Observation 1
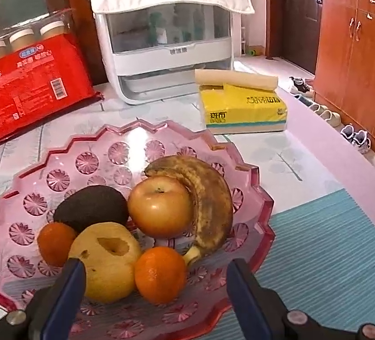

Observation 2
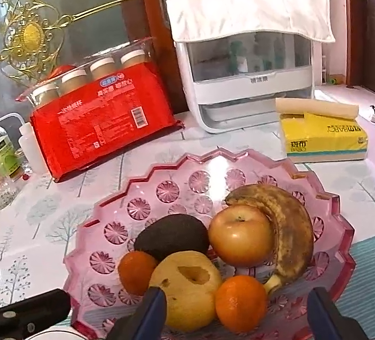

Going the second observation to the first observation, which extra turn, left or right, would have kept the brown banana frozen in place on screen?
Left

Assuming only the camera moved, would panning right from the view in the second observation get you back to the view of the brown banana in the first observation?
Yes

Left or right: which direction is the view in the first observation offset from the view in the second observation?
Right

